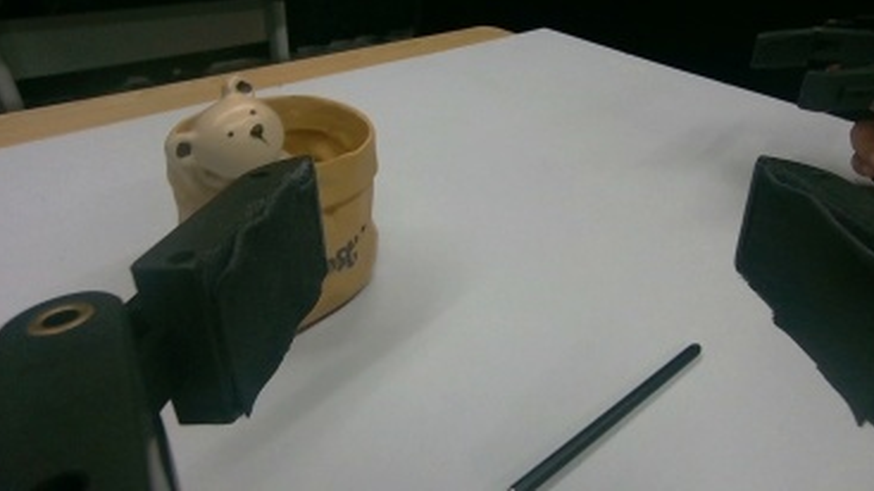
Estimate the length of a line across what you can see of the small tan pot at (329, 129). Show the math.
Physical span ≈ 9.1 cm
Edges: (316, 99), (349, 299)
Span in pixels = √((349 − 316)² + (299 − 99)²) = 203 px
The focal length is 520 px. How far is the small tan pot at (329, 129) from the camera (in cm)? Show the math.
Distance from the camera = focal length × physical span ÷ span in pixels = 520 × 9.1 ÷ 203 = 23.3 cm
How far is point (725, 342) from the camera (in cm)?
24.6
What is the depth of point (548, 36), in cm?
68.3
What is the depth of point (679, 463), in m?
0.189
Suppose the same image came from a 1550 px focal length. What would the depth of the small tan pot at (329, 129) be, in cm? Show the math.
Distance from the camera = focal length × physical span ÷ span in pixels = 1550 × 9.1 ÷ 203 = 69.5 cm
